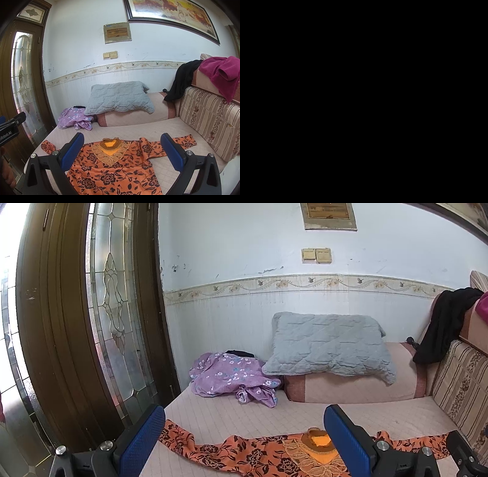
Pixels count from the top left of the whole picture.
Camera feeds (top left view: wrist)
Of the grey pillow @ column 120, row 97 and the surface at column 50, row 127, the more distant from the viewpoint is the surface at column 50, row 127.
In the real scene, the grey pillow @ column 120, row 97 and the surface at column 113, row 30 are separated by 86.4 cm, point to point.
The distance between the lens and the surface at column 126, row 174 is 35.8 cm.
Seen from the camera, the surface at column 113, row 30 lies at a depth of 85.4 cm.
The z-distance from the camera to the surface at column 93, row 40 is 90.4 cm.
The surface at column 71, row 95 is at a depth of 114.4 cm.
